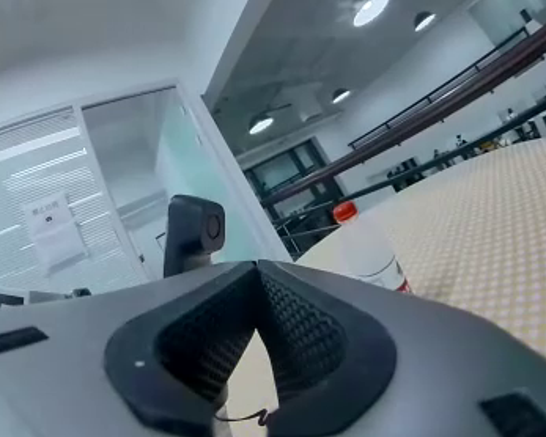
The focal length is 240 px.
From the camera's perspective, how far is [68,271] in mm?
1308

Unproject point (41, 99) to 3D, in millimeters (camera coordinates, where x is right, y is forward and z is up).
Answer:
(-1911, 1262, 818)

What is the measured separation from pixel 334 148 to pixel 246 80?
3.60 meters

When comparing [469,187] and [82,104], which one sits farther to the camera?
[82,104]

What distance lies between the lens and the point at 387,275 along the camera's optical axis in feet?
1.08

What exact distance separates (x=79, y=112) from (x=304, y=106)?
4371 mm

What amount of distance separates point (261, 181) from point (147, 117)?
3.94 meters

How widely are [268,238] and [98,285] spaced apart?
131.8 cm

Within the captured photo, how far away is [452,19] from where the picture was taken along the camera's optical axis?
3.36 meters

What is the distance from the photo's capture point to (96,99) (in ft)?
4.83

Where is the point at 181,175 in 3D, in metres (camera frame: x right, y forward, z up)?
(-0.806, 1.984, 0.354)

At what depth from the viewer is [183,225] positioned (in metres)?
0.17

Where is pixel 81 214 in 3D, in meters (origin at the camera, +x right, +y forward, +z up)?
(-1.305, 1.381, -0.055)

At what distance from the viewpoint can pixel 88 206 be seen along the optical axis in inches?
55.69

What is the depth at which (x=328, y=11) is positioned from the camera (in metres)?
2.77

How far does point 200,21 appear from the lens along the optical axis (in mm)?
1529

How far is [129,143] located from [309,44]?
11.784 feet

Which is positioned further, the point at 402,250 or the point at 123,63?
the point at 123,63

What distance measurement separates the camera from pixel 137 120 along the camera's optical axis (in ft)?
5.69

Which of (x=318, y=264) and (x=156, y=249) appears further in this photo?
(x=156, y=249)

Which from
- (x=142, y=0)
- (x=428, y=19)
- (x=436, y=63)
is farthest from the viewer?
(x=436, y=63)

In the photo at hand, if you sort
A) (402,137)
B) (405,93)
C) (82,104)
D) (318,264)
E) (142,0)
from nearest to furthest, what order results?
(318,264) → (402,137) → (82,104) → (142,0) → (405,93)

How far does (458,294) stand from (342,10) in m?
4.36
